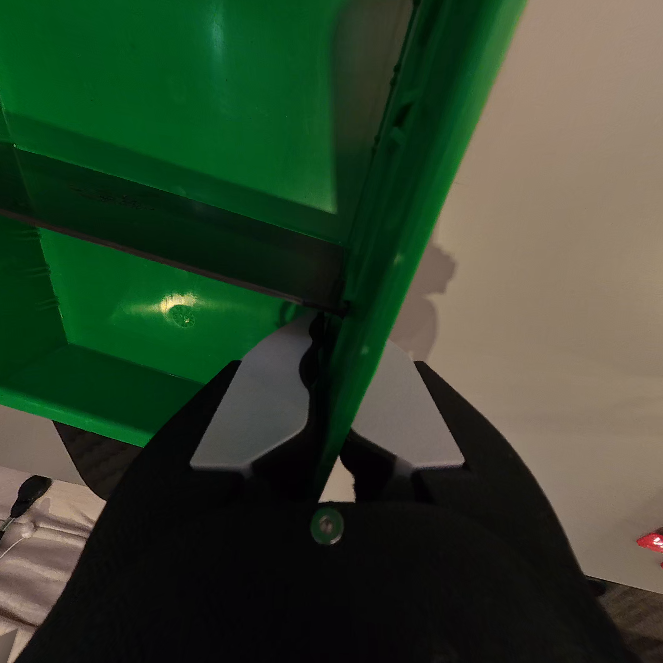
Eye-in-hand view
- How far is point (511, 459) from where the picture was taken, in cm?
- Approx. 6.5 cm.
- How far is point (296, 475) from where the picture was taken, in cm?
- Approx. 7.5 cm.
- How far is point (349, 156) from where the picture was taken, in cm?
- Approx. 12.2 cm.
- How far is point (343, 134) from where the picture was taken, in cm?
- Approx. 11.9 cm.
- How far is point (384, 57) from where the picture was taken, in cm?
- Approx. 10.6 cm.
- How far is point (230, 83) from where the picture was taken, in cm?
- Approx. 11.7 cm.
